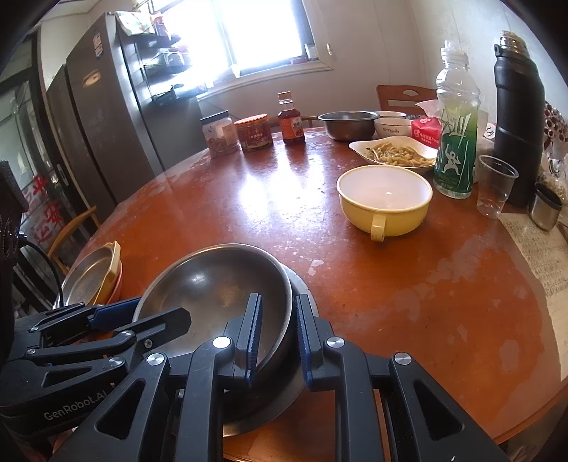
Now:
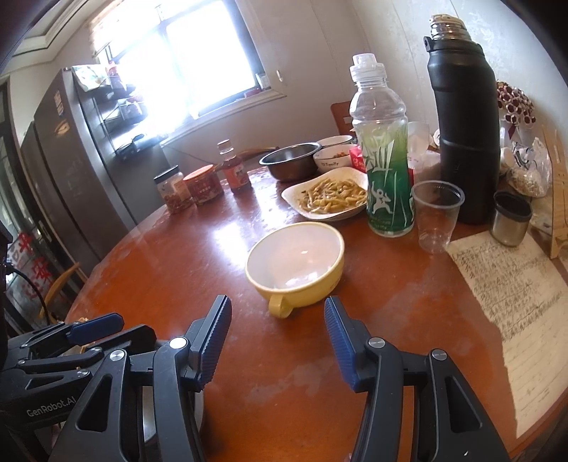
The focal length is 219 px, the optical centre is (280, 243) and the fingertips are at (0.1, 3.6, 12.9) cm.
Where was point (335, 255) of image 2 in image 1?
[420, 195]
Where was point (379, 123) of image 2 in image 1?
[460, 96]
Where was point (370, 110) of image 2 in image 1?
[454, 84]
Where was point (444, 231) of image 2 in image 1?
[496, 202]
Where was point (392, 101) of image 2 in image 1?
[471, 83]
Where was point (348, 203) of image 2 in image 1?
[413, 164]
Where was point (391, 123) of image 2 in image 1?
[468, 100]
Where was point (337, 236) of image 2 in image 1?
[423, 181]
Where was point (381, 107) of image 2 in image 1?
[462, 84]
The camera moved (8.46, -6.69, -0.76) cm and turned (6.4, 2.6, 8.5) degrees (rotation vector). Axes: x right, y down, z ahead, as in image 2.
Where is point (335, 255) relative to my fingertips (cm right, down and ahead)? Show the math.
Match in image 1: (420, 195)
Lens distortion: too large to triangulate
Depth by eye ~ 23.5 cm
Right of the camera = (x - centre x) * depth / focal length = (335 - 280) * 23.5 / 219 = 5.9 cm
Down from the camera = (y - centre y) * depth / focal length = (255 - 243) * 23.5 / 219 = 1.3 cm
Offset = (right, down, depth) - fingertips = (5.9, 1.3, 23.5) - (0.1, 3.6, 12.9) = (5.8, -2.3, 10.6) cm
Would closing now pinch that exact spot? no
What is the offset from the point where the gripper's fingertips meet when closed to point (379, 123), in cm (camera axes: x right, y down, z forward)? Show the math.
Match in image 1: (460, 96)
Lens distortion: too large to triangulate
Depth by eye ~ 19.0 cm
Right of the camera ~ 10.6 cm
Down from the camera ~ -12.7 cm
Offset = (right, down, depth) - fingertips = (10.6, -12.7, 19.0) - (0.1, 3.6, 12.9) = (10.5, -16.3, 6.1) cm
Would closing now pinch that exact spot? no
